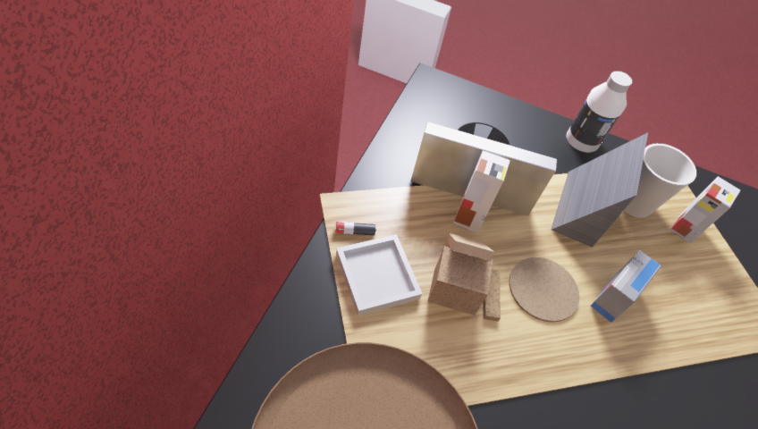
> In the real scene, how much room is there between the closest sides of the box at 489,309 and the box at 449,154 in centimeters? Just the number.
10.5
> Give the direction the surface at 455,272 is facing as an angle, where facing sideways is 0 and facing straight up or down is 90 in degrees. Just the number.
90
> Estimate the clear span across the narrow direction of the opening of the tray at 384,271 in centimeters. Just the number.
6.6
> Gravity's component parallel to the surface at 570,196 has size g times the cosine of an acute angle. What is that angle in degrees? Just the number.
27
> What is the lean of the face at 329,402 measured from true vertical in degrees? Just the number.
90
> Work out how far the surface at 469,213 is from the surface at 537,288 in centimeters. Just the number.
12.4
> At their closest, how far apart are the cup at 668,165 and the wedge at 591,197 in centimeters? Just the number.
0.8
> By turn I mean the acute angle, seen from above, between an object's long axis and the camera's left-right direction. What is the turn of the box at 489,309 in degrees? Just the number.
82
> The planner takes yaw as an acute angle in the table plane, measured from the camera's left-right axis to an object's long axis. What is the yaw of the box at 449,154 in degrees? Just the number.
15
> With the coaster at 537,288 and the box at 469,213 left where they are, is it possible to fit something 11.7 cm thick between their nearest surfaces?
No.
